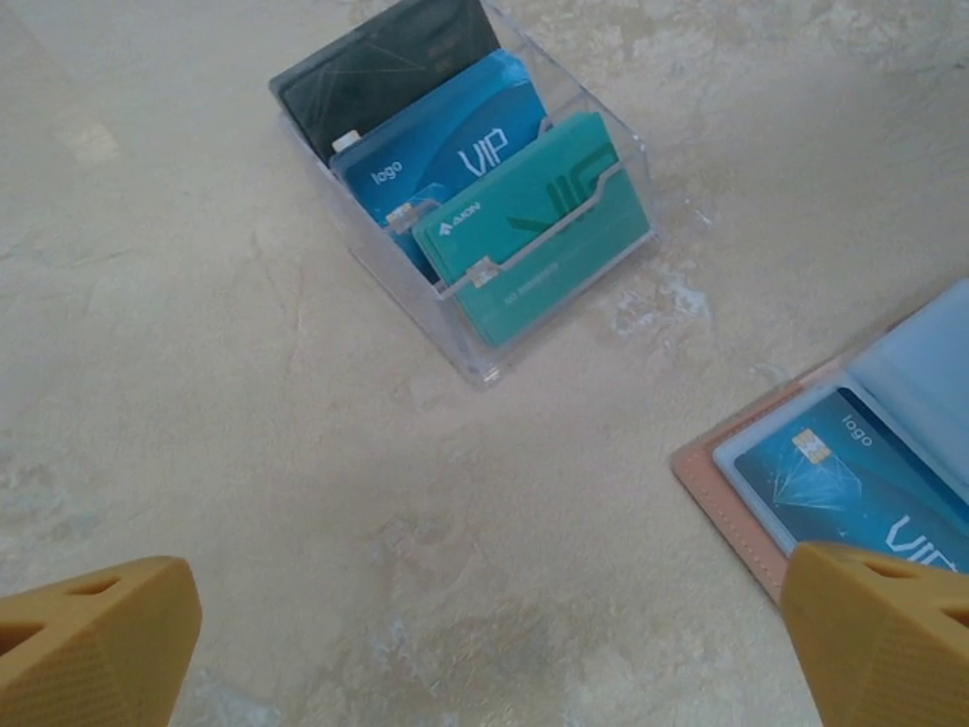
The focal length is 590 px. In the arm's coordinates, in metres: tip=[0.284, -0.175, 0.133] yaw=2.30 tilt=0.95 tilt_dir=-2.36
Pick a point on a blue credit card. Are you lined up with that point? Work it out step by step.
Blue credit card: at (854, 494)
Spot straight below the gripper: (511, 629)
Gap right in the image ≈ 0.115 m
Gap up in the image ≈ 0.039 m
Image right, in the arm's axes = (cos(yaw), sin(yaw)) = (cos(2.30), sin(2.30)) = (-0.666, 0.746)
Image up, in the arm's axes = (-sin(yaw), cos(yaw)) = (-0.746, -0.666)
Move = gap right × image right + gap up × image up = 0.115 × (-0.666, 0.746) + 0.039 × (-0.746, -0.666) = (-0.106, 0.060) m
Goal = tip + move = (0.284, -0.175) + (-0.106, 0.060) = (0.178, -0.115) m
Length of the move = √((-0.106)² + 0.060²) = 0.122 m
Lined up (within 0.02 m)? 0.122 ≥ 0.02, so no
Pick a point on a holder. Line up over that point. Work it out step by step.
Holder: at (727, 470)
Spot straight below the gripper: (511, 629)
Gap right in the image ≈ 0.077 m
Gap up in the image ≈ 0.050 m
Image right, in the arm's axes = (cos(yaw), sin(yaw)) = (cos(2.30), sin(2.30)) = (-0.666, 0.746)
Image up, in the arm's axes = (-sin(yaw), cos(yaw)) = (-0.746, -0.666)
Move = gap right × image right + gap up × image up = 0.077 × (-0.666, 0.746) + 0.050 × (-0.746, -0.666) = (-0.089, 0.024) m
Goal = tip + move = (0.284, -0.175) + (-0.089, 0.024) = (0.195, -0.151) m
Length of the move = √((-0.089)² + 0.024²) = 0.092 m
Lined up to begin with (within 0.02 m)? 0.092 ≥ 0.02, so no
